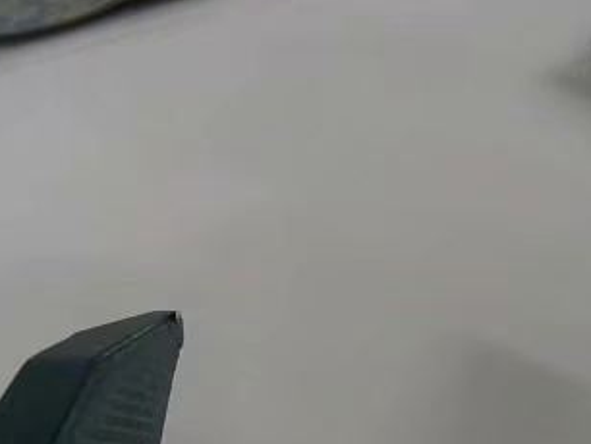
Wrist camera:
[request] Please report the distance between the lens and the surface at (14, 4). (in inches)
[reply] About 11.7 inches from the camera.
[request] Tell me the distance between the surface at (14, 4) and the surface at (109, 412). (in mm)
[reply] Looks like 254 millimeters.
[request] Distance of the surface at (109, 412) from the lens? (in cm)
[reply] Around 7.7 centimeters.
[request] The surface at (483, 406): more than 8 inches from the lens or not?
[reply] No
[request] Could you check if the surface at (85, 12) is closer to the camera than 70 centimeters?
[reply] Yes
